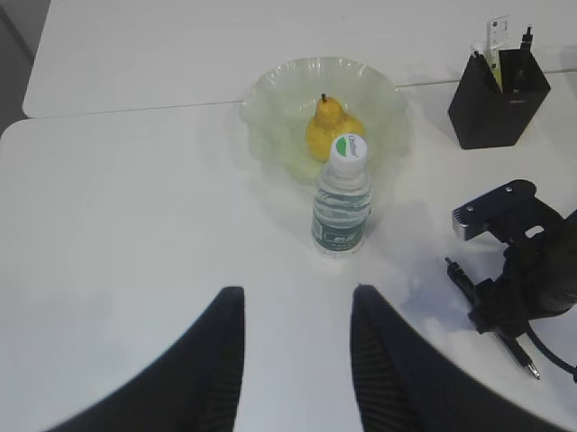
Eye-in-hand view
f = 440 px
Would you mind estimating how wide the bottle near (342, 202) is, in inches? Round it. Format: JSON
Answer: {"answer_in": 2}
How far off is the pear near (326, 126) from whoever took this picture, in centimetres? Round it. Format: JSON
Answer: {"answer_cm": 54}
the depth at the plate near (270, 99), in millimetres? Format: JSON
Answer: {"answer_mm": 608}
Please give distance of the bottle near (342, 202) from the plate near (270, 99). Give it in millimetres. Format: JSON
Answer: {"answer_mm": 250}
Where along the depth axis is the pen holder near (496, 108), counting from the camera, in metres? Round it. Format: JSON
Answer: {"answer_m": 0.53}
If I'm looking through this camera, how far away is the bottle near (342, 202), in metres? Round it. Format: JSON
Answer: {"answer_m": 0.42}
